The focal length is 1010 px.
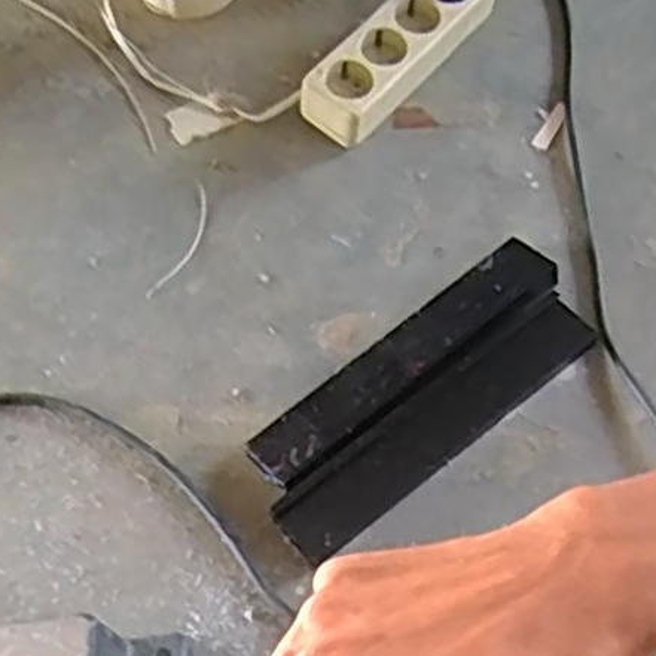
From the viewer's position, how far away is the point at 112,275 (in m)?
0.767

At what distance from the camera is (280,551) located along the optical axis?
63.2cm

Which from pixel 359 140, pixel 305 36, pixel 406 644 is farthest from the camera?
pixel 305 36

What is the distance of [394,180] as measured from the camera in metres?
0.792

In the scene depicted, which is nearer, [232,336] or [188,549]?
[188,549]

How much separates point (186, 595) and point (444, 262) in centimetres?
30.1

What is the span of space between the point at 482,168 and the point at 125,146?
284 millimetres

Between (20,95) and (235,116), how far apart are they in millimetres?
181

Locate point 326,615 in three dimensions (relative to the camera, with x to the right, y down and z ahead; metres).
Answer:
(0.000, 0.083, 0.288)

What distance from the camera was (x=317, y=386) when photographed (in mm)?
701

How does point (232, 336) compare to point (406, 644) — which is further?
point (232, 336)

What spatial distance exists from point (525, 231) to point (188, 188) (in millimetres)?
263

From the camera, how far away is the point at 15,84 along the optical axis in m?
0.881

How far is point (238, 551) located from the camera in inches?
24.97

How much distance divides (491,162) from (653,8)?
23.2 centimetres

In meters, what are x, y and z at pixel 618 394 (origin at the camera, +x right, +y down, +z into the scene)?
(0.197, 0.046, 0.672)

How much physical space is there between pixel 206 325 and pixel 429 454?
192mm

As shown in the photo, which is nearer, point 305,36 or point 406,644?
point 406,644

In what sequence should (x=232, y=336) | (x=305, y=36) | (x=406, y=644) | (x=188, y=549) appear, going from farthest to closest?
(x=305, y=36) → (x=232, y=336) → (x=188, y=549) → (x=406, y=644)

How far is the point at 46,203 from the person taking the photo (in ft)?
2.653

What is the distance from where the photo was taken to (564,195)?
0.773 meters

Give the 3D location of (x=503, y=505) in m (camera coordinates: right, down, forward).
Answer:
(0.113, 0.114, 0.638)

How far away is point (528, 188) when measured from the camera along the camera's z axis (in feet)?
2.554
